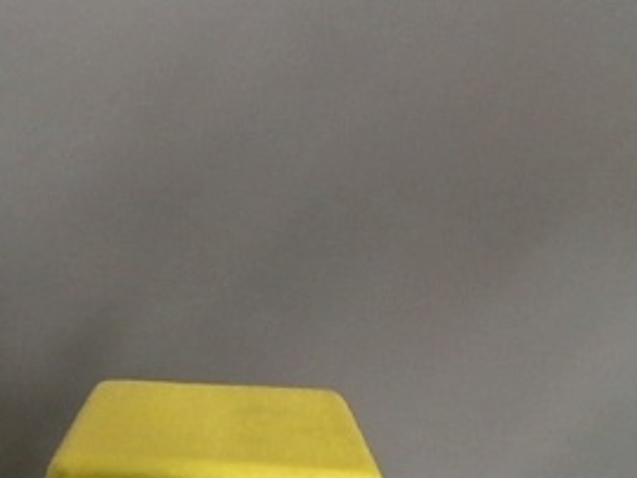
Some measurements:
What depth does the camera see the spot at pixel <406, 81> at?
46.8 cm
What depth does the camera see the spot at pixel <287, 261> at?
48.6 cm
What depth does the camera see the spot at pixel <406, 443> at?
55.2 cm
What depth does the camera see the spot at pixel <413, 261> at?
50.8 cm
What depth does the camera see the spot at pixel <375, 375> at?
52.8 cm
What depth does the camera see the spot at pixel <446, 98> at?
47.8 cm
